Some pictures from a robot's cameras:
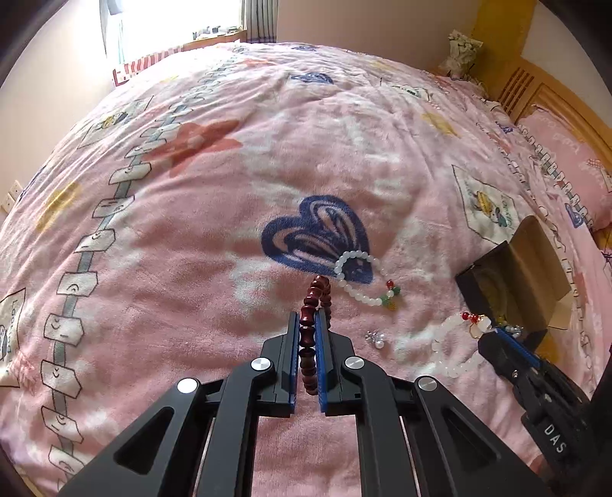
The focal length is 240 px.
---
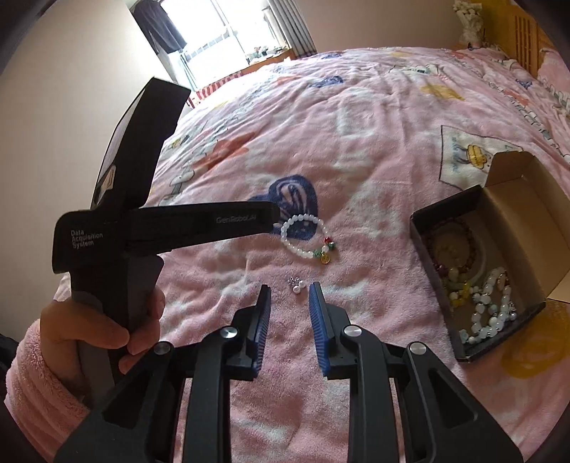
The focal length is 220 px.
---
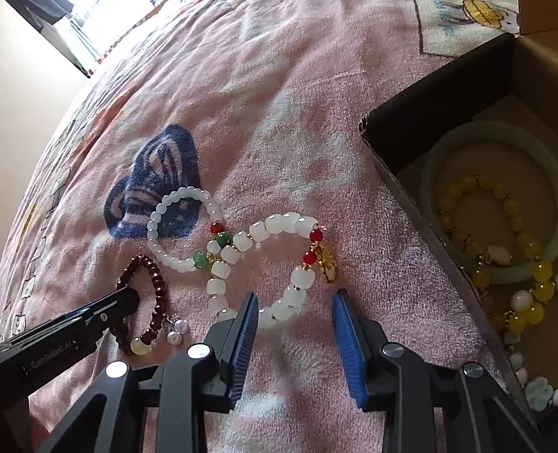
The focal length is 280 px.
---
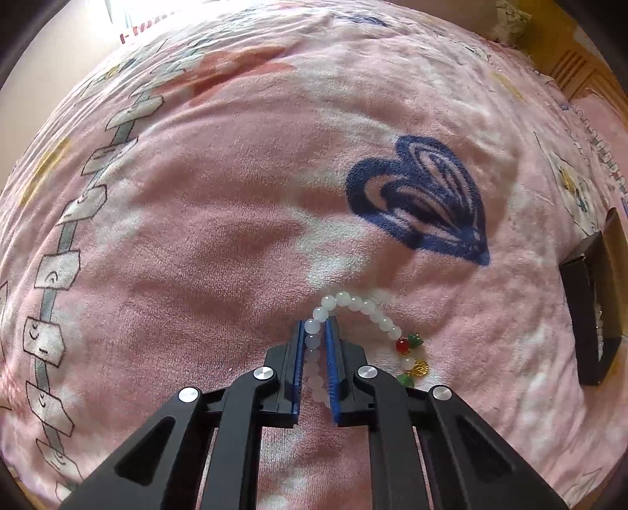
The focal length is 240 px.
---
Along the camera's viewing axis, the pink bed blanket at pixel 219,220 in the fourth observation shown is 14 centimetres out.
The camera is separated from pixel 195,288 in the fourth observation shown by 12 centimetres.
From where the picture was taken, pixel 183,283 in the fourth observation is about 12 centimetres away.
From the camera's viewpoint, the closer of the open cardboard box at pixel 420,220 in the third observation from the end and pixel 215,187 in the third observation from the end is the open cardboard box at pixel 420,220 in the third observation from the end.
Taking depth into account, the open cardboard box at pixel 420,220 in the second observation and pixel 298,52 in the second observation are 251 centimetres apart.
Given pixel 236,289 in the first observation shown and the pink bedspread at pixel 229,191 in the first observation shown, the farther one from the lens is the pink bedspread at pixel 229,191 in the first observation shown.
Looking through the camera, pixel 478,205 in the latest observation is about 16 centimetres away.
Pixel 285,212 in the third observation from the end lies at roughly 30 centimetres from the camera.
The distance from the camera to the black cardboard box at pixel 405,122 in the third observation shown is 10 centimetres.
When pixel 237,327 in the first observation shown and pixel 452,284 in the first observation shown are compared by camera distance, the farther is pixel 452,284 in the first observation shown.
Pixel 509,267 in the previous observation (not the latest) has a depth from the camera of 8 centimetres.
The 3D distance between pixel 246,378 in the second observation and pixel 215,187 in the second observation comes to 37 centimetres.
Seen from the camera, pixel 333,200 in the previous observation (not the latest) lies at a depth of 13 centimetres.
